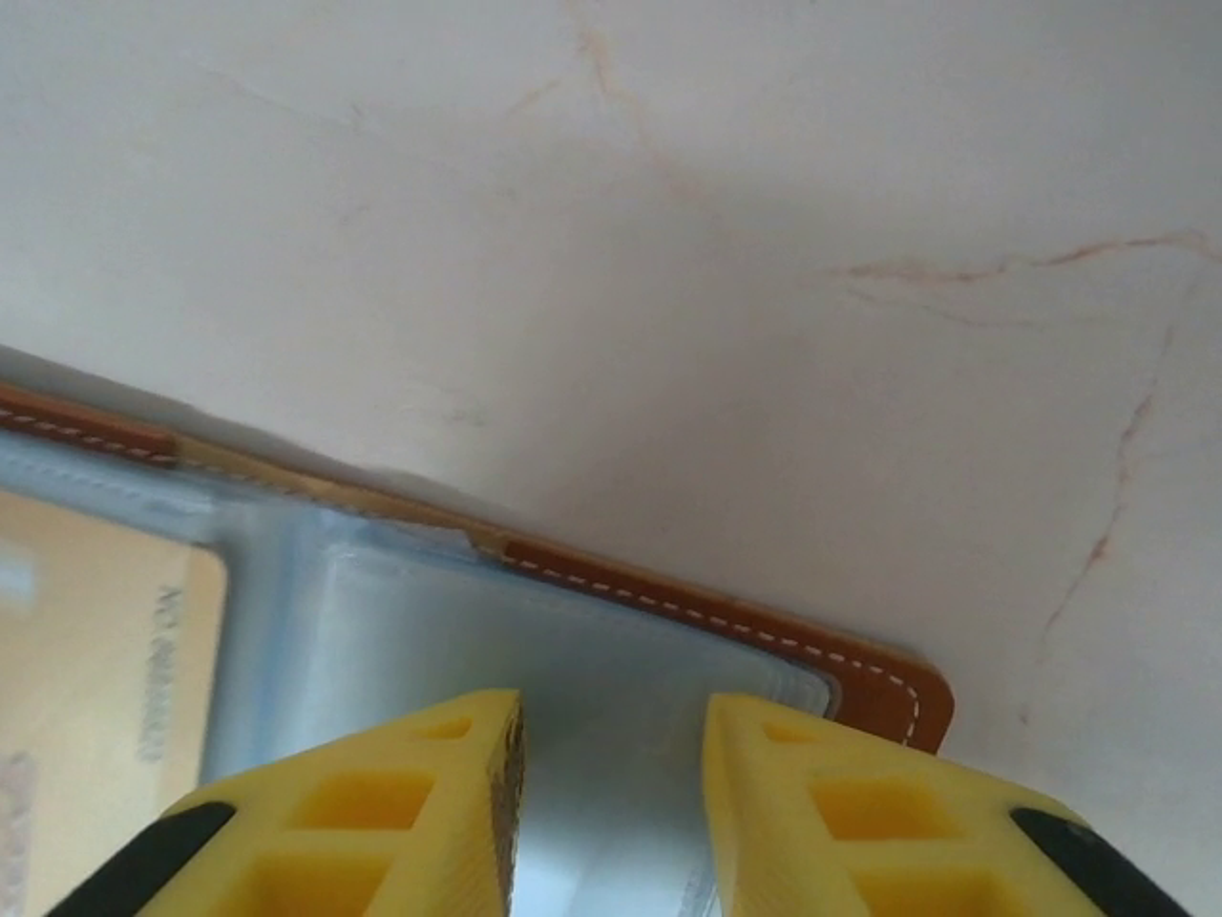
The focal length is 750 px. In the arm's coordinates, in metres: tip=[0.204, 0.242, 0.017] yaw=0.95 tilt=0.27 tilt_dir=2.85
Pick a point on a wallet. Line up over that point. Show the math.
Wallet: at (379, 602)
Spot straight below the gripper: (619, 718)
Gap right in the picture ≈ -0.031 m
Gap up in the picture ≈ 0.015 m
Picture right, in the arm's axes = (cos(yaw), sin(yaw)) = (cos(0.95), sin(0.95)) = (0.582, 0.813)
Picture up, in the arm's axes = (-sin(yaw), cos(yaw)) = (-0.813, 0.582)
Move = gap right × picture right + gap up × picture up = -0.031 × (0.582, 0.813) + 0.015 × (-0.813, 0.582) = (-0.030, -0.016) m
New position = tip + move = (0.204, 0.242) + (-0.030, -0.016) = (0.174, 0.226) m
Length of the move = √((-0.030)² + (-0.016)²) = 0.034 m
Lined up already (within 0.02 m)? 0.034 ≥ 0.02, so no
